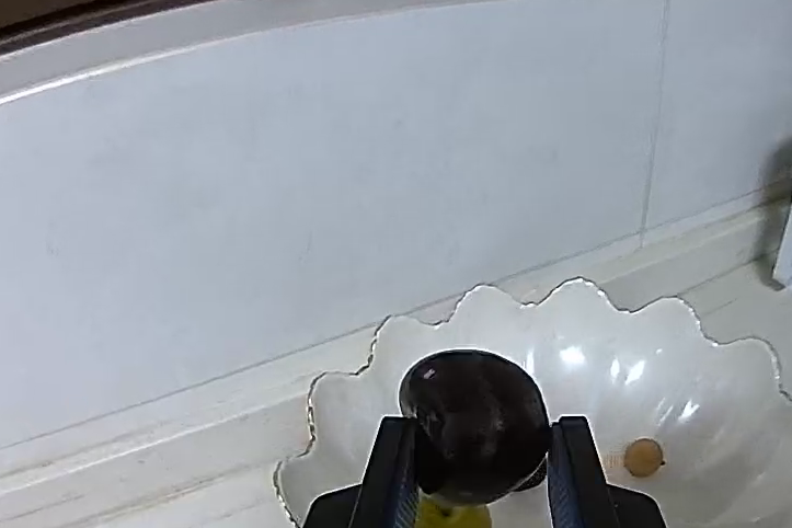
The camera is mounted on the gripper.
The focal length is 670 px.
Operator: 4cm wide hole, the dark glossy grape located at (480, 417) pass or not
True or false?
Robot: true
Operator: what is distance of the white scalloped bowl located at (748, 486) to the camera
(in centimeters) A rough figure will do. Reply in plain English.
Robot: The white scalloped bowl located at (748, 486) lies at roughly 34cm from the camera.
Operator: Report the depth value at the dark glossy grape located at (480, 417). (in centimeters) A rough figure will do. Reply in plain English.
Robot: From the lens, the dark glossy grape located at (480, 417) is about 12cm away.
Operator: Straight-line distance, the white scalloped bowl located at (748, 486) to the dark glossy grape located at (480, 417)? (in centimeters) A rough figure will do. Reply in plain English.
Robot: Straight-line distance, the white scalloped bowl located at (748, 486) to the dark glossy grape located at (480, 417): 29cm.
